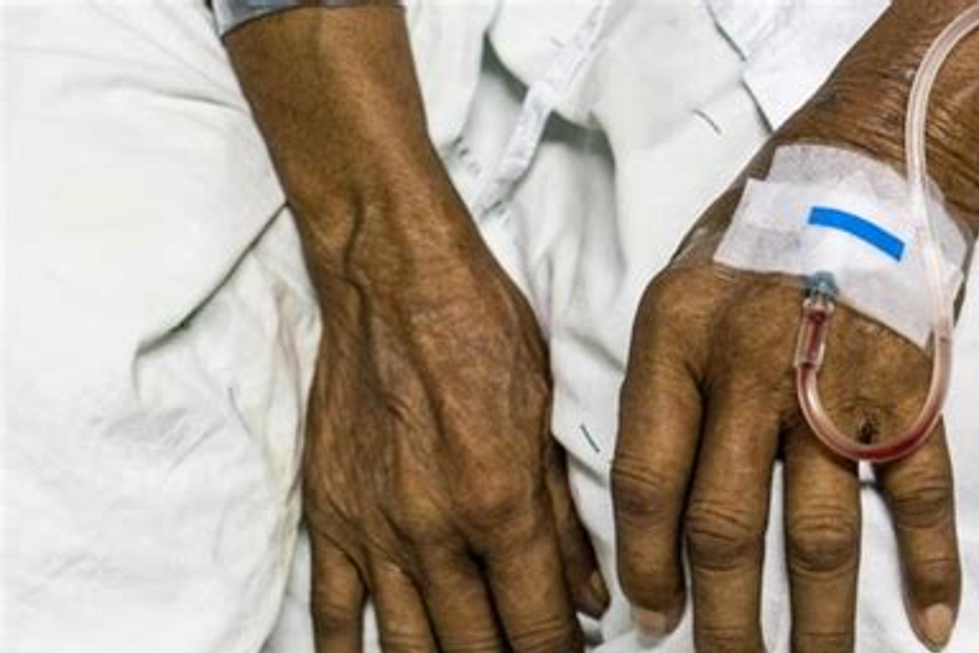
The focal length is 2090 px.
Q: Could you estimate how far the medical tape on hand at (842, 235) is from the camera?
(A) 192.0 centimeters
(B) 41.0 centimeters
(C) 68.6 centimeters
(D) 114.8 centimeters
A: C
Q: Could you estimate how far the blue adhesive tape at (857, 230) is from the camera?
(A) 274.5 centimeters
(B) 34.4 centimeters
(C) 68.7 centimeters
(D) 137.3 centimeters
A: C
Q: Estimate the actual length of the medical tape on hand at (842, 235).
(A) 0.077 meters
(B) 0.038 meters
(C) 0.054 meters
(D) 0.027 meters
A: A
